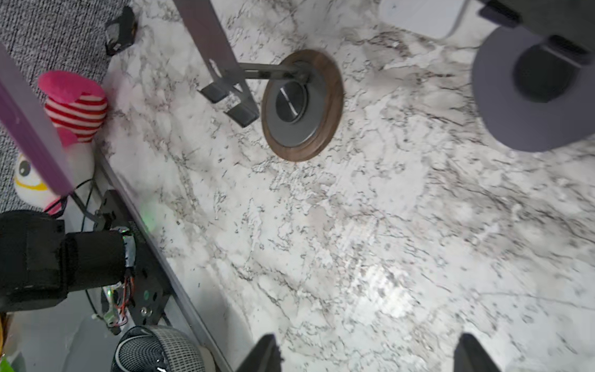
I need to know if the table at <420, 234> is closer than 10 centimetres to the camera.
No
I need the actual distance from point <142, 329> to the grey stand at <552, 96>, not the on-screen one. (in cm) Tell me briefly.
approx 38.1 centimetres
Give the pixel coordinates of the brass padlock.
The camera can't see the brass padlock from here.
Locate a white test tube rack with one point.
The camera can't see the white test tube rack from here.
